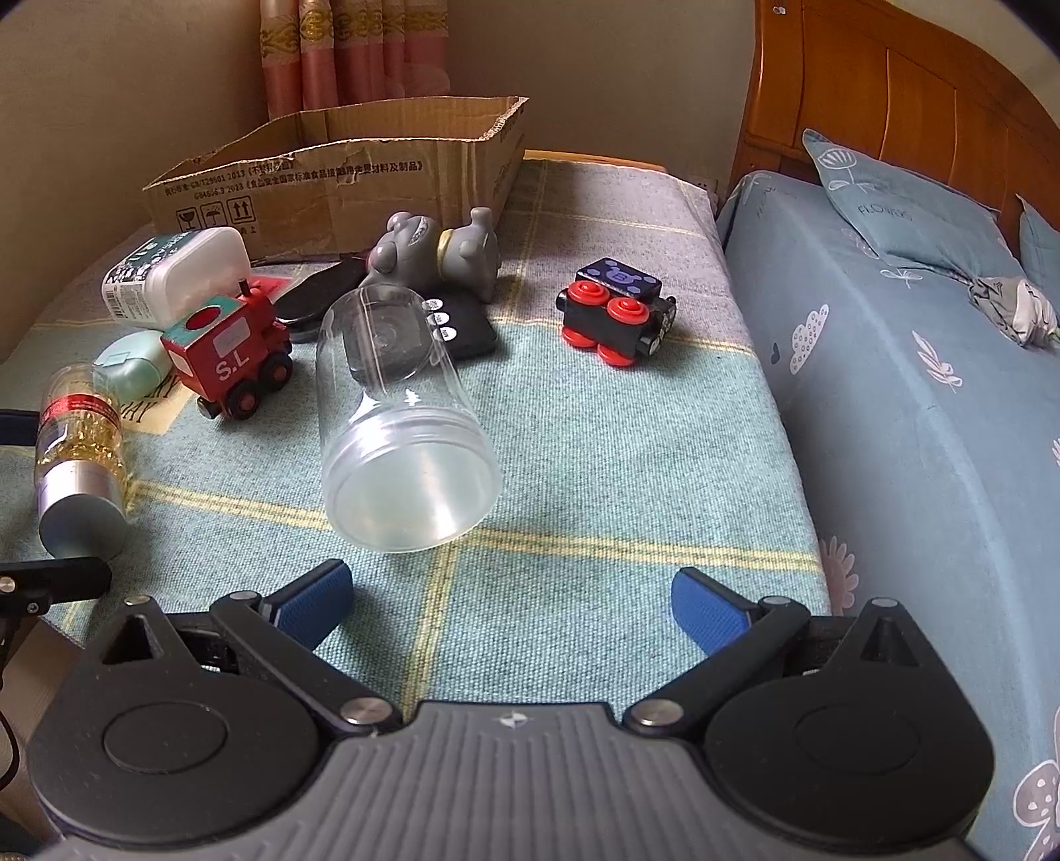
How far into the scene is the bed @ column 928, row 371, counting from the camera (centimeters)?
Answer: approximately 43.0 cm
Range to the cloth-covered table @ column 597, row 451 (centimeters)?
Answer: approximately 19.1 cm
Find the depth of the black-and-red toy car @ column 617, row 318. In centimeters, please.
Answer: approximately 20.7 cm
How wide is the black-and-red toy car @ column 617, row 318, so I know how far to open the claw (centimeters)?
Answer: approximately 5.0 cm
